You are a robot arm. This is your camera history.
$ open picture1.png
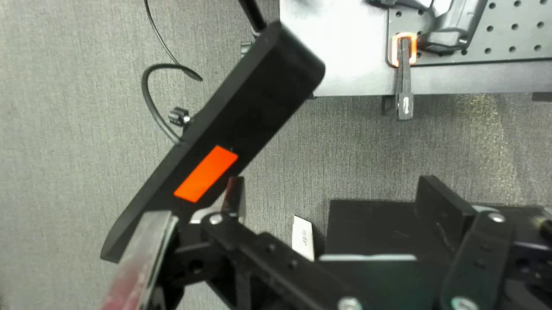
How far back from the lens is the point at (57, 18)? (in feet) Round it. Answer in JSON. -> {"answer_ft": 4}
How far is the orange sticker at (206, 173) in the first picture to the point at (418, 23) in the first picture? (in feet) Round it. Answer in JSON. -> {"answer_ft": 1}
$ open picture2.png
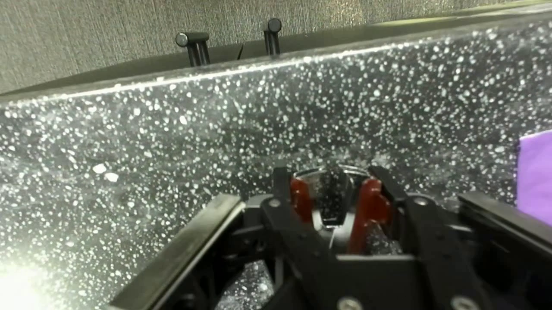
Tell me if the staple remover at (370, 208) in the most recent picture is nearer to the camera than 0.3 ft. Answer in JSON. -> {"answer": false}
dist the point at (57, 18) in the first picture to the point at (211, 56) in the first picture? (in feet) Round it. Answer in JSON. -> {"answer_ft": 2}
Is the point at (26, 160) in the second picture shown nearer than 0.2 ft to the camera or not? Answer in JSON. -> {"answer": false}
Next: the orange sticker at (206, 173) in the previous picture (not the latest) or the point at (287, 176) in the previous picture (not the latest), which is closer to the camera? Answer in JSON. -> {"answer": "orange sticker at (206, 173) in the previous picture (not the latest)"}
